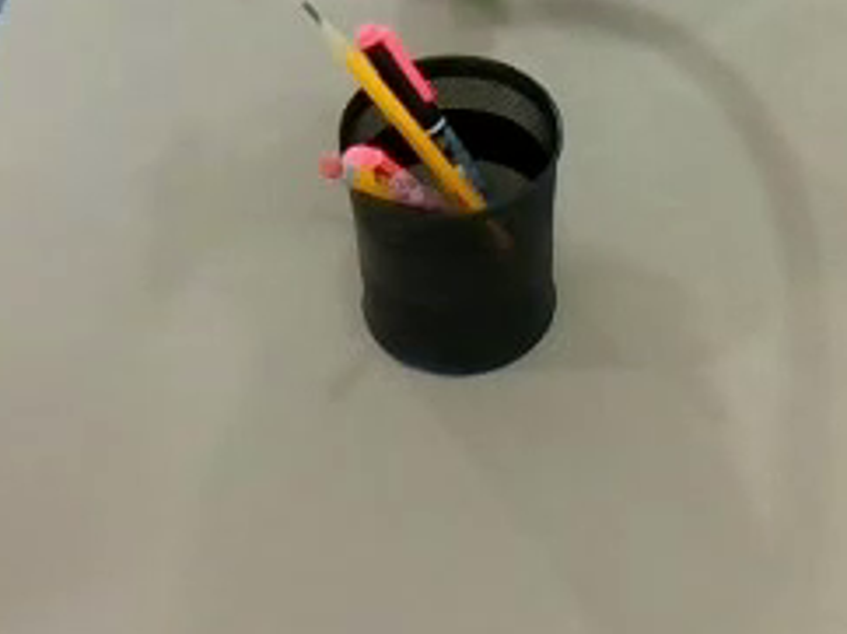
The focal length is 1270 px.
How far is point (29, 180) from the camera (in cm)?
60.1
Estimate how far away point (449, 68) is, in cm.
48.4
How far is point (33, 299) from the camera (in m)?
0.558
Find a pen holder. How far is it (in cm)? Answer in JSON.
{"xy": [460, 288], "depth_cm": 47.4}
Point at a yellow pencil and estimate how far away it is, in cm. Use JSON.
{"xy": [446, 173], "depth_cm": 45.4}
